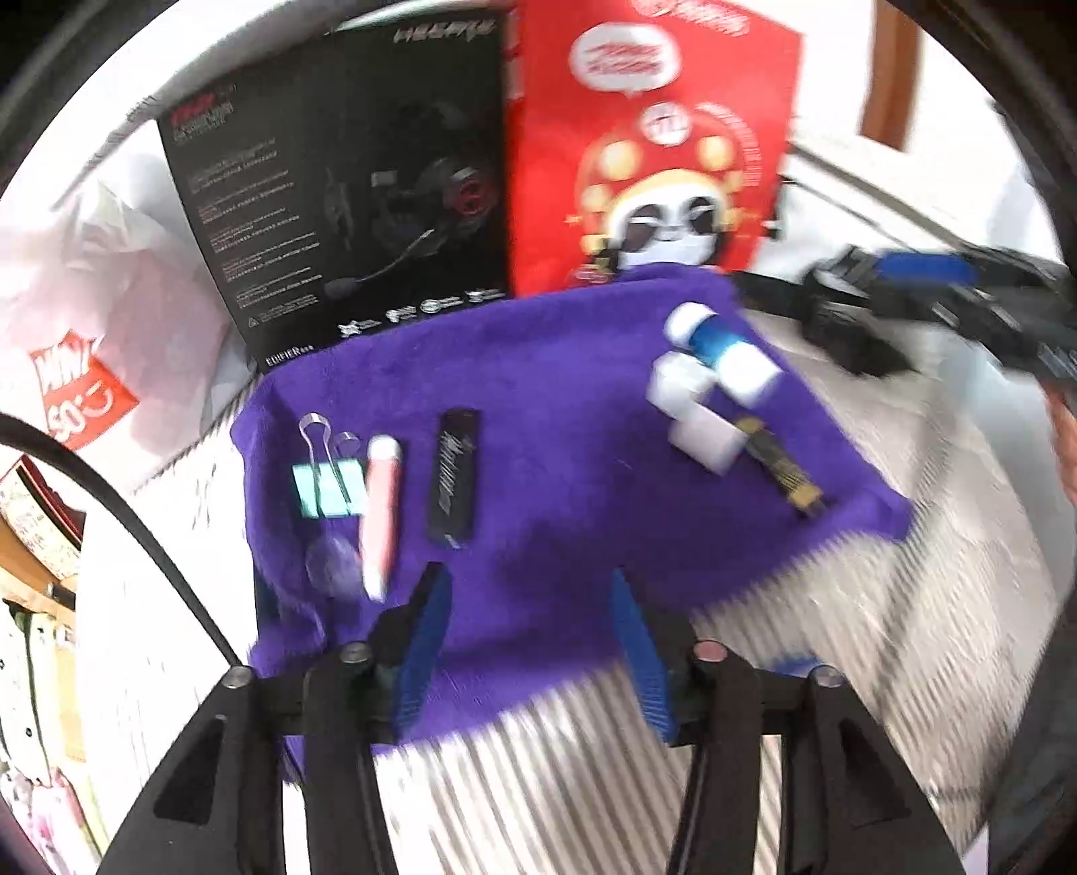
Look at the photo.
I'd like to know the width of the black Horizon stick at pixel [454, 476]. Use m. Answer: Approx. 0.024 m
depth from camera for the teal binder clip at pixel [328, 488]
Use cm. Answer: Approx. 20.0 cm
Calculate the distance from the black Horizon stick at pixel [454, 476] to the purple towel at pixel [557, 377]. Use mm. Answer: Approx. 97 mm
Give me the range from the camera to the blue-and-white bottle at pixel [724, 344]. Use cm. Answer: Approx. 23.5 cm
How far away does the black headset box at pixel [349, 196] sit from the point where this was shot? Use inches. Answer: Approx. 7.7 in
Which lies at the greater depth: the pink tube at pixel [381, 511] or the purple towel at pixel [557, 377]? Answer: The purple towel
